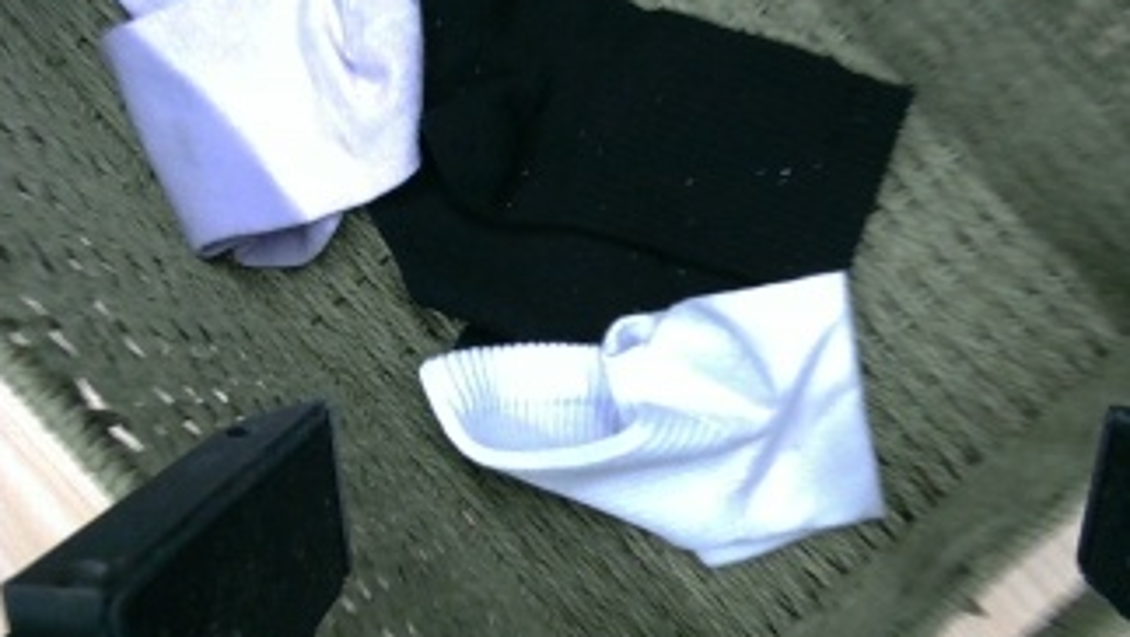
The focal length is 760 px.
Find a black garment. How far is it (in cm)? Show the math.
Position in the image: (659, 148)
Opposite edges: (429, 107), (848, 264)
Apparent size = √((848 − 429)² + (264 − 107)²) = 447 px
True size ≈ 13.8 cm
Distance = focal length × true size / apparent size = 760 × 13.8 / 447 = 23.5 cm
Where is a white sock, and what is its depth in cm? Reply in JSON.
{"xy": [690, 425], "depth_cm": 20.9}
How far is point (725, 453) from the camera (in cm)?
22.2
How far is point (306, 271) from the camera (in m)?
0.257
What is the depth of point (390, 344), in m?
0.256
